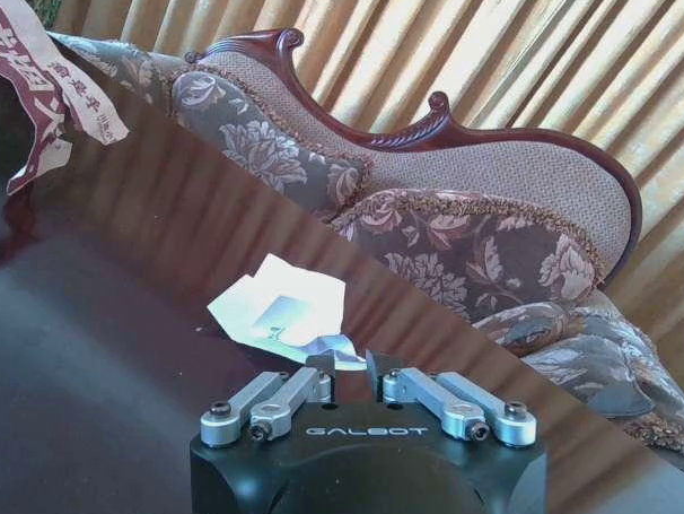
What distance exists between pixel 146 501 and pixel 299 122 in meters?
1.484

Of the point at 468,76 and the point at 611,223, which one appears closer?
the point at 611,223

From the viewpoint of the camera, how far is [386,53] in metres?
1.962

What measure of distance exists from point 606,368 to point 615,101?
145.9 centimetres

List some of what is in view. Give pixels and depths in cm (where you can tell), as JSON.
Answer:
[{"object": "crumpled pink-white wrapper", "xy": [43, 79], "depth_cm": 23.5}, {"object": "white scrap", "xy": [280, 308]}]

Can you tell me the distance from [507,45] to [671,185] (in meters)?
0.885

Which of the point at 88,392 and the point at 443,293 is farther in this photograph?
the point at 443,293

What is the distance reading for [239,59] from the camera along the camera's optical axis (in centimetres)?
157.0

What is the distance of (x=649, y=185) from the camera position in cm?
186.9

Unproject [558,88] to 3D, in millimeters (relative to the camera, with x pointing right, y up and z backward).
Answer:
(900, 701, -1855)

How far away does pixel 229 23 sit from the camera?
2.151 m

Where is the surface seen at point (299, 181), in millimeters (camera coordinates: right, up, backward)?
(-132, 237, -1382)

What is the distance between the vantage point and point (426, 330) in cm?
36.9

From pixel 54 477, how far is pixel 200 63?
5.576 feet

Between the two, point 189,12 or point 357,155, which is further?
point 189,12

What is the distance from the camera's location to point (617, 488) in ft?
1.065

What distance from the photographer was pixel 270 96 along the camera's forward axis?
5.040ft

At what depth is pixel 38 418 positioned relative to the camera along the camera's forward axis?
155 millimetres
